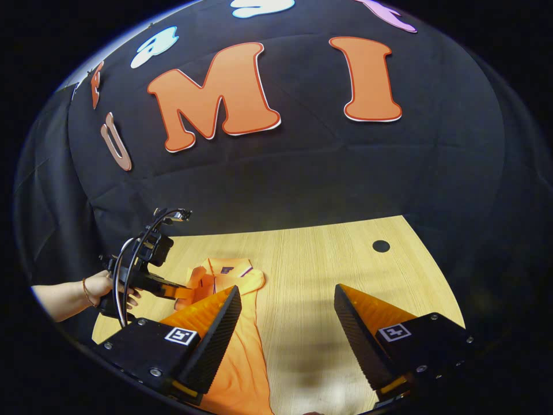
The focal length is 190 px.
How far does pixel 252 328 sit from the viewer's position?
0.31 m

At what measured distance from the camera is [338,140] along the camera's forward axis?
16.52 inches

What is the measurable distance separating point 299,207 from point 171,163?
0.45 m

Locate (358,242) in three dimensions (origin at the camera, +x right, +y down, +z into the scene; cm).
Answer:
(25.0, 12.2, 51.6)

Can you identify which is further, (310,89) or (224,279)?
(224,279)

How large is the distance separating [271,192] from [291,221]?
0.14 meters

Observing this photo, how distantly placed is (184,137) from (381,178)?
58.5cm

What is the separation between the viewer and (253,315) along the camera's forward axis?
13.79 inches

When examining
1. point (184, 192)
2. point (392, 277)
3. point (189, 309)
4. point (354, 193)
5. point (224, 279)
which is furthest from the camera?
point (184, 192)

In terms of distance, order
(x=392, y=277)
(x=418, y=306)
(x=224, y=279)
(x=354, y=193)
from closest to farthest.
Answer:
(x=418, y=306), (x=392, y=277), (x=224, y=279), (x=354, y=193)

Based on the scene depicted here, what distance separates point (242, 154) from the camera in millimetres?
478

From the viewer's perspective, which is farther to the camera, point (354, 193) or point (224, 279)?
point (354, 193)

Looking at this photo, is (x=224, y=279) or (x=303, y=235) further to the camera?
(x=303, y=235)

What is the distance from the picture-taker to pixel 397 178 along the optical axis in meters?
0.47

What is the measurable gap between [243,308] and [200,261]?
27.6cm

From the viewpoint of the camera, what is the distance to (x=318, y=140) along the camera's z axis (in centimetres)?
42.8

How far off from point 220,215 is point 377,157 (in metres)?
0.55

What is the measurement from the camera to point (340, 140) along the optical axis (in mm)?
419

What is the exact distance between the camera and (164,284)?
0.32 m

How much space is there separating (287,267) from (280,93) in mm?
508

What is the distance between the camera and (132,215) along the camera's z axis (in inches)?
27.05

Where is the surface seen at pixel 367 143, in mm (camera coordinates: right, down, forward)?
(234, -189, 410)

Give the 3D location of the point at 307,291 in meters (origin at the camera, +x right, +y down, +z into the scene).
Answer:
(0.073, 0.228, 0.398)
